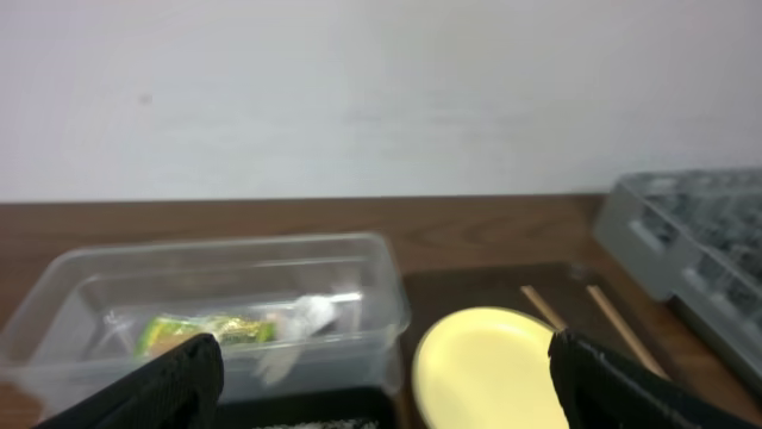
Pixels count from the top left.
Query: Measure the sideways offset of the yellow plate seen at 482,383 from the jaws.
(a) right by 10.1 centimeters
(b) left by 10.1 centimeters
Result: a
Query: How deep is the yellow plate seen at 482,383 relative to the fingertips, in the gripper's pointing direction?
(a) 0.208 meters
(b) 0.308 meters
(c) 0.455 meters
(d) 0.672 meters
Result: a
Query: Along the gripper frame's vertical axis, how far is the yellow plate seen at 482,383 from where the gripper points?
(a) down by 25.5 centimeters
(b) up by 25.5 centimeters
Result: a
